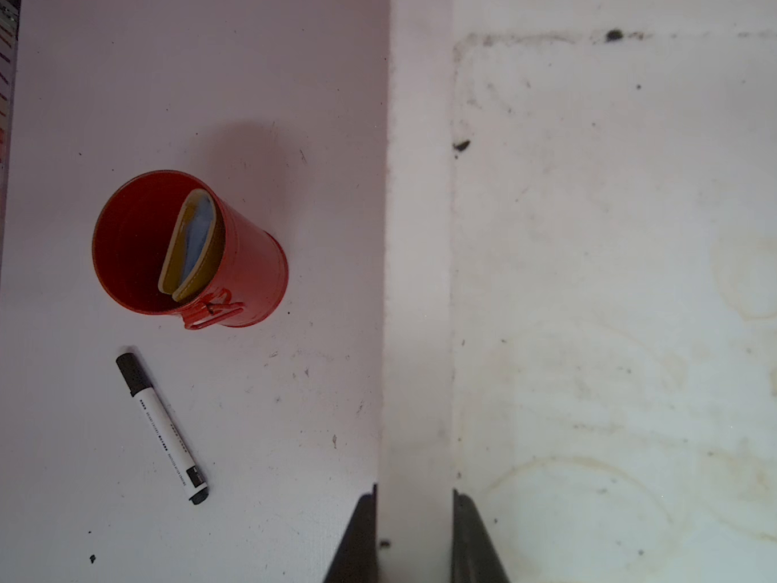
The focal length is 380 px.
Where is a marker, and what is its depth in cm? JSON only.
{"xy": [132, 371], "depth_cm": 35.6}
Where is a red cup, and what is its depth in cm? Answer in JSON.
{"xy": [239, 298], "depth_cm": 29.2}
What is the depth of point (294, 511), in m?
0.339
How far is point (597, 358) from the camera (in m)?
0.118
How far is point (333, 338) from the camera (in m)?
0.356
